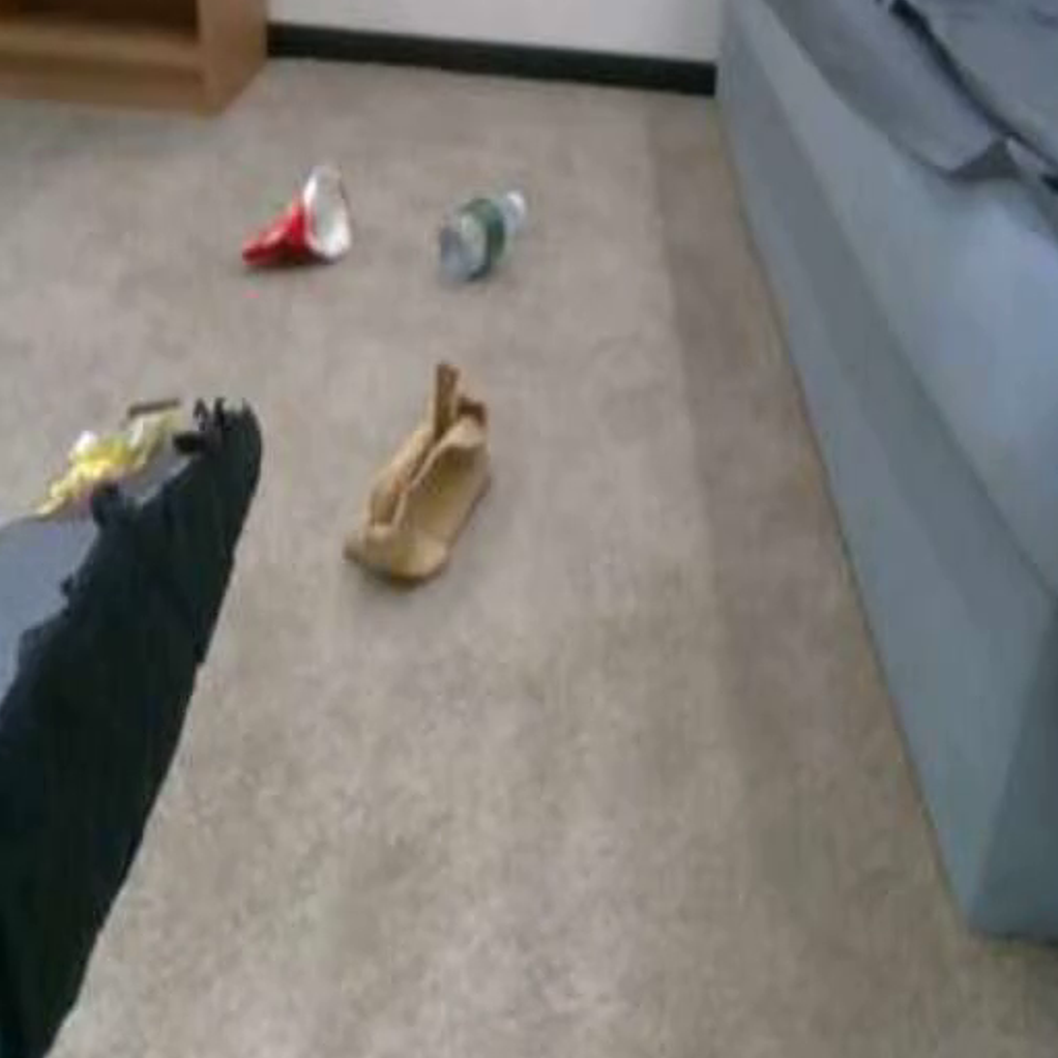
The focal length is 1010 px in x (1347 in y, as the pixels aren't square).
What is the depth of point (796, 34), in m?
1.01
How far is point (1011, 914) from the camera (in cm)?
54.8
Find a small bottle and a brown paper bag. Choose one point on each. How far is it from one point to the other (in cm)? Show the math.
Small bottle: at (481, 234), depth ~ 114.4 cm
Brown paper bag: at (431, 491), depth ~ 78.1 cm
Gap in the image plane ~ 20.8 cm
Depth gap = 114.4 - 78.1 = 36.3 cm
Distance = sqrt(gap in the image plane**2 + depth gap**2) = sqrt(20.8**2 + 36.3**2) = 41.8 cm
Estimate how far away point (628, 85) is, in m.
1.86
